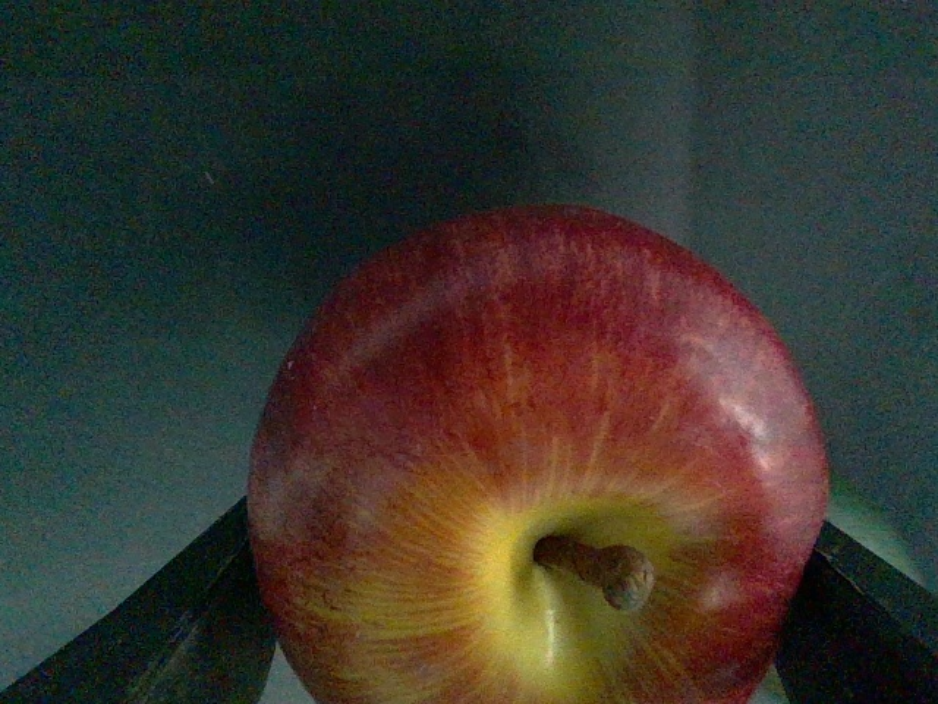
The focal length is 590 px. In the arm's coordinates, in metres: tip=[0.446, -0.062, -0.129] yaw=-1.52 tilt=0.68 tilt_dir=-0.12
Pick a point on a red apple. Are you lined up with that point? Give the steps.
Red apple: at (535, 471)
Spot straight below the gripper: (515, 489)
Gap right in the picture ≈ -0.006 m, after correcting for the viewing angle (in raw pixels, the point is right of the landing spot)
Gap up in the picture ≈ 0.004 m
Picture right, in the arm's axes = (cos(yaw), sin(yaw)) = (cos(-1.52), sin(-1.52)) = (0.051, -0.999)
Picture up, in the arm's axes = (-sin(yaw), cos(yaw)) = (0.999, 0.051)
Move = gap right × picture right + gap up × picture up = -0.006 × (0.051, -0.999) + 0.004 × (0.999, 0.051) = (0.004, 0.006) m
Goal = tip + move = (0.446, -0.062) + (0.004, 0.006) = (0.450, -0.056) m
Distance to move = √(0.004² + 0.006²) = 0.007 m
Lined up (within 0.02 m)? 0.007 < 0.02, so yes
